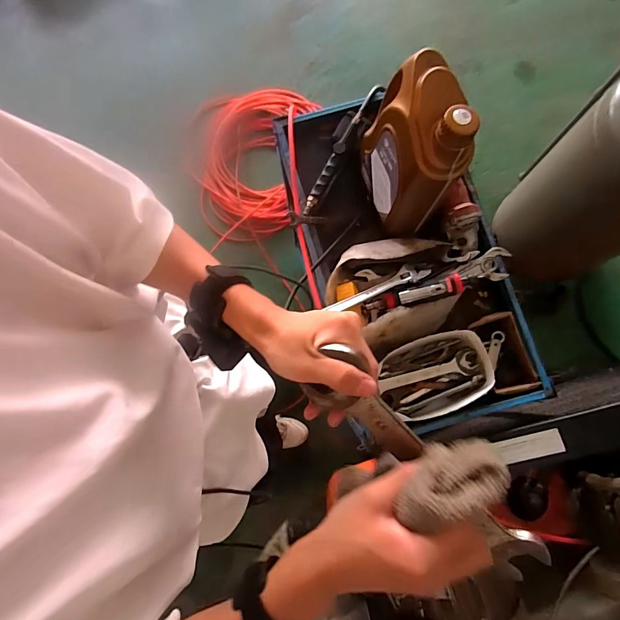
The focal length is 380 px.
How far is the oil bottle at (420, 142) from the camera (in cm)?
64.6
